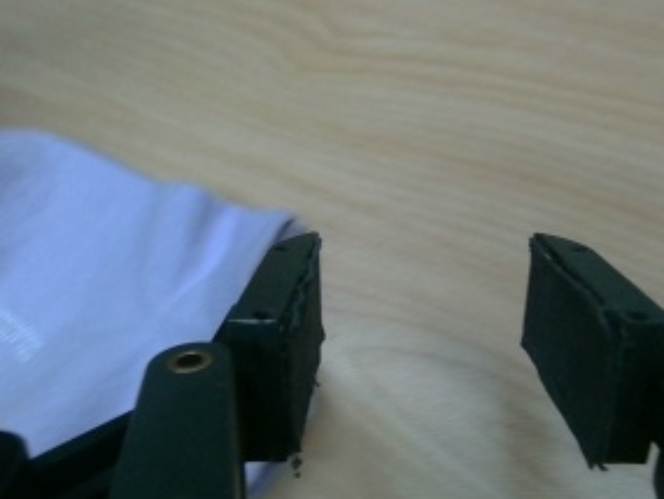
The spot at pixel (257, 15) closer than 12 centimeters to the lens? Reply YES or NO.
NO
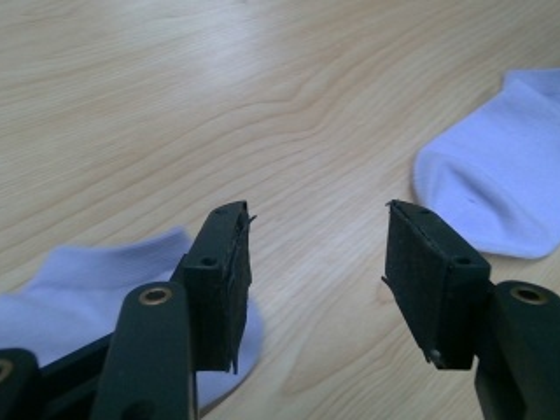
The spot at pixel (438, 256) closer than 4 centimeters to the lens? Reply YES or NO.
NO
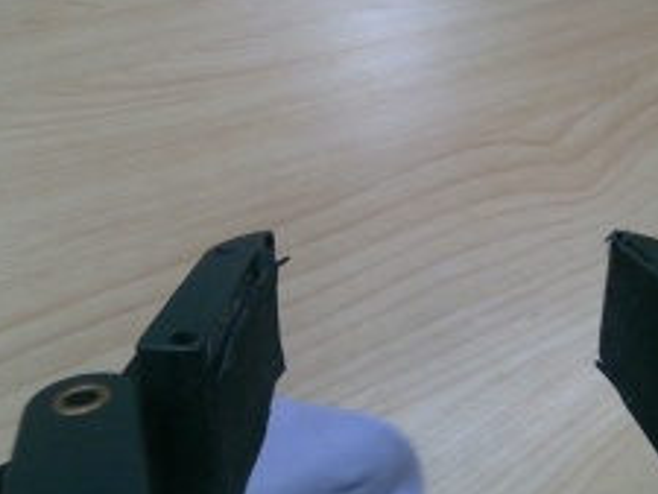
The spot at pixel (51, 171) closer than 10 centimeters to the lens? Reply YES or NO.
NO
